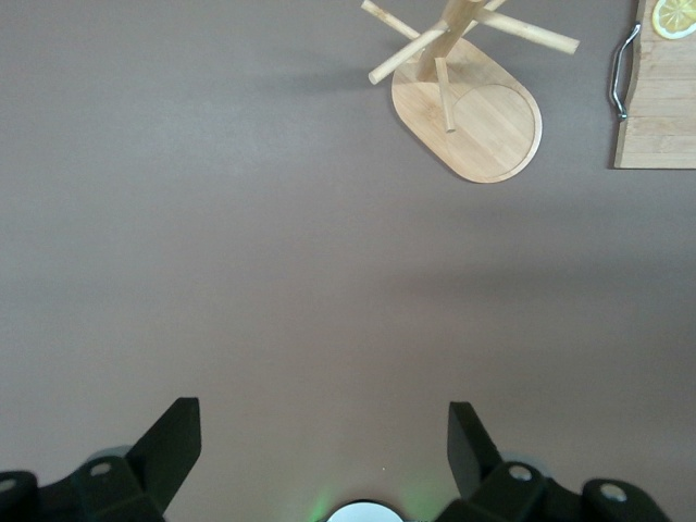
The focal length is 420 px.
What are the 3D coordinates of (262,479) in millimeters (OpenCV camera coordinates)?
(-151, 363, 713)

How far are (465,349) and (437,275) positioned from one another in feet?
0.41

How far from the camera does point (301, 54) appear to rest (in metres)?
0.55

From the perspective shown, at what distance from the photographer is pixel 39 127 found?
587 mm

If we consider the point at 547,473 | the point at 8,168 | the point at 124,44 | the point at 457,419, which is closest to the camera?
the point at 457,419

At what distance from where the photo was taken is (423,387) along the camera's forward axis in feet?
2.17

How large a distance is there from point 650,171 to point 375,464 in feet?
1.98

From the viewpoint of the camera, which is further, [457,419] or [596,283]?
[596,283]

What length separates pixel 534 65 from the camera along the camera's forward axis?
546 mm

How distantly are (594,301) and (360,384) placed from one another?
372 millimetres

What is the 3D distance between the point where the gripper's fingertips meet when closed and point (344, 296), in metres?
0.47

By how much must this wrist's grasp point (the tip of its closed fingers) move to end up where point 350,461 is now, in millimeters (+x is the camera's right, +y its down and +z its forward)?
(9, 264, 534)

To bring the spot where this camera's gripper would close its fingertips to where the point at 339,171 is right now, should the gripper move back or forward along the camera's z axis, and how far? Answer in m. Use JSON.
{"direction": "forward", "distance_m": 0.423}

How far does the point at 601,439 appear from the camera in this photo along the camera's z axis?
67.0 cm

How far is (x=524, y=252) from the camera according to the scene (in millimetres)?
604

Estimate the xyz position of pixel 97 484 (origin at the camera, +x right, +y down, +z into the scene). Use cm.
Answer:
(-6.1, 5.3, 10.1)

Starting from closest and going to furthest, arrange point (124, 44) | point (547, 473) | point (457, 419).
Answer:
1. point (457, 419)
2. point (124, 44)
3. point (547, 473)

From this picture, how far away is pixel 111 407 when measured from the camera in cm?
69.0

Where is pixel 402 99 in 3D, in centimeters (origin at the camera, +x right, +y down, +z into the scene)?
(6.8, -21.9, 55.3)

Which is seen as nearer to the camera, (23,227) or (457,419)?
(457,419)

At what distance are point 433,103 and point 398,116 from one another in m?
0.05

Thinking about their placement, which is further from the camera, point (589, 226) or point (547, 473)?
point (547, 473)

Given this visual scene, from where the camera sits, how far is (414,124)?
561mm

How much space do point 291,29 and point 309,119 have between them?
0.11 m

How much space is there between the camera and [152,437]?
122mm

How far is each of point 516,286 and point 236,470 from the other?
0.55m

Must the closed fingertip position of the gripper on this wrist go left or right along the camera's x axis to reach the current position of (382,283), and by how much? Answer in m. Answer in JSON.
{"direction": "right", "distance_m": 0.056}
